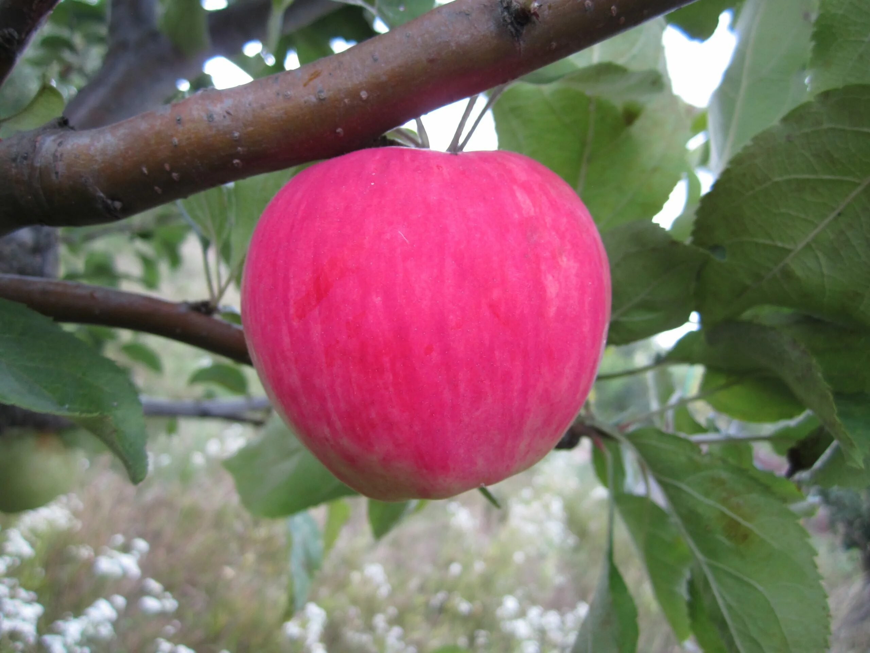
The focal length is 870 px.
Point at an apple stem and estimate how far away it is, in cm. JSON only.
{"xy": [483, 112], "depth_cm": 18.5}
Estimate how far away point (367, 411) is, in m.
0.160
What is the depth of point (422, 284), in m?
0.156
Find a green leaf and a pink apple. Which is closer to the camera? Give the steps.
Green leaf: pixel (598, 142), depth ≈ 22.3 cm
Pink apple: pixel (427, 314), depth ≈ 15.6 cm
Depths: 15.6 < 22.3
Answer: pink apple
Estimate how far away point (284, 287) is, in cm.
16.3
